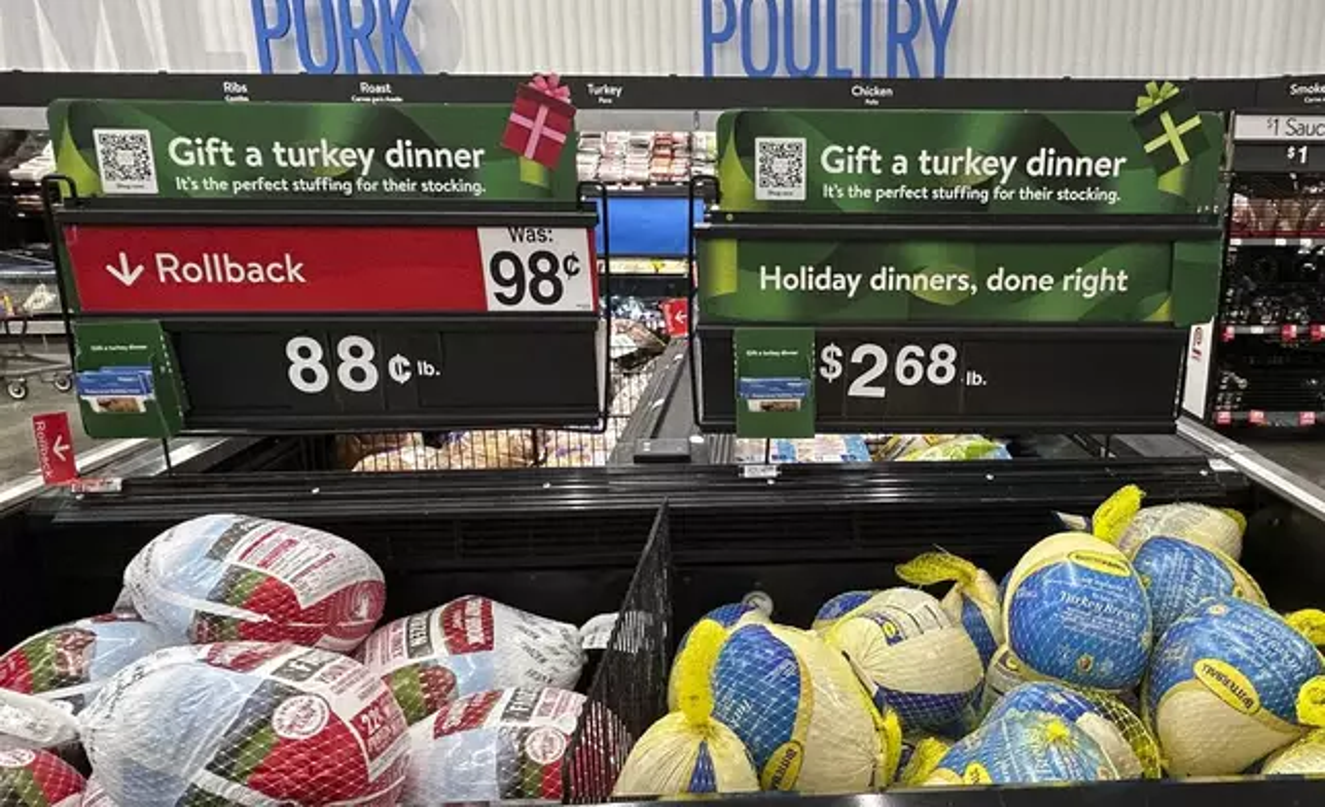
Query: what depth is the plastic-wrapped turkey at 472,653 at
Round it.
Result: ~125 centimeters
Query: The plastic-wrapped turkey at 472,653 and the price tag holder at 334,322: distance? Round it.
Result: ~43 centimeters
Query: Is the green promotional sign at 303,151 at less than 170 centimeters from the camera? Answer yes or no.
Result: yes
